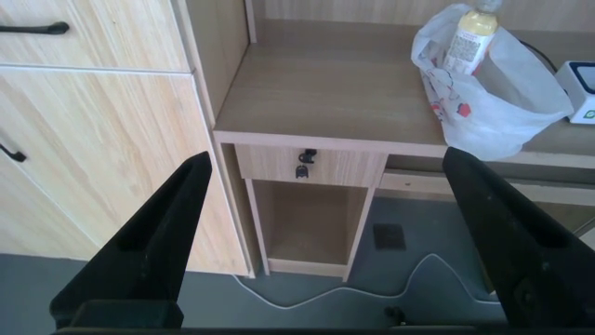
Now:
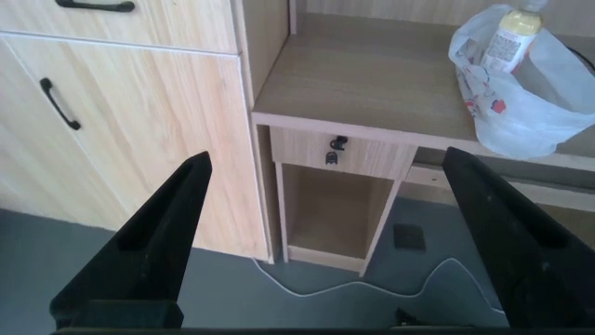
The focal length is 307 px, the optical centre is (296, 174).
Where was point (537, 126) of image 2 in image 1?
[503, 128]
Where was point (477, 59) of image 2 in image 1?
[440, 59]
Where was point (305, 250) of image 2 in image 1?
[286, 262]
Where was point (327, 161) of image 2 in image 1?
[298, 175]
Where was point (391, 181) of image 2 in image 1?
[365, 189]
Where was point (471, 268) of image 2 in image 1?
[451, 262]
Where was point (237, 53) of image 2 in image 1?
[190, 71]
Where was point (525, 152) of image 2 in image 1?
[493, 153]
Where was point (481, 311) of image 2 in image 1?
[463, 304]
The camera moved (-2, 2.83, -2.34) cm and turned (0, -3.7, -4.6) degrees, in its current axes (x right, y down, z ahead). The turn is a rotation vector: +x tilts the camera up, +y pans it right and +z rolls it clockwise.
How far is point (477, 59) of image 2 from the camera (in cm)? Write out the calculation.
Match in image 1: (440, 59)
Lens distortion: small
Corrected for the turn = (440, 59) rotated by (0, 3.7, 4.6) degrees = (474, 68)
Shift in y = 68 − 59 = 9 px, too small to triangulate
Estimated depth ≈ 56.7 cm
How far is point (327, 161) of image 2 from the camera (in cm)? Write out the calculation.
Match in image 1: (298, 175)
Lens distortion: small
Corrected for the turn = (298, 175) rotated by (0, 3.7, 4.6) degrees = (318, 176)
Shift in y = 176 − 161 = 15 px
Pixels from centre = 176 − 174 = 2 px
Depth = (focal length × move down − pixels from centre × move ahead) ÷ shift = (307 × 2.83 − 2 × (-2.34)) ÷ 15 = (868.81 − (-4.68)) ÷ 15 = 873.49 ÷ 15 = 58.2 cm
